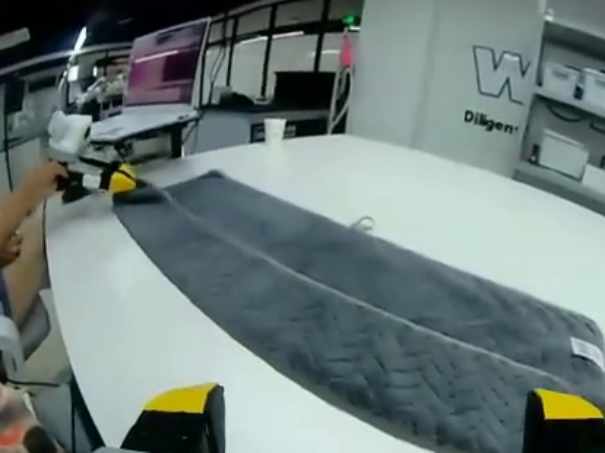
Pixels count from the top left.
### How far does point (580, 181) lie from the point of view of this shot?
148.9 centimetres

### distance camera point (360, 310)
27.2 centimetres

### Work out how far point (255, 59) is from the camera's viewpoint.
454.1 centimetres

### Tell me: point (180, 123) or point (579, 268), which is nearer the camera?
Point (579, 268)

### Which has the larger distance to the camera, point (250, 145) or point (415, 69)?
Point (415, 69)

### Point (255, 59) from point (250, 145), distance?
437.8 centimetres

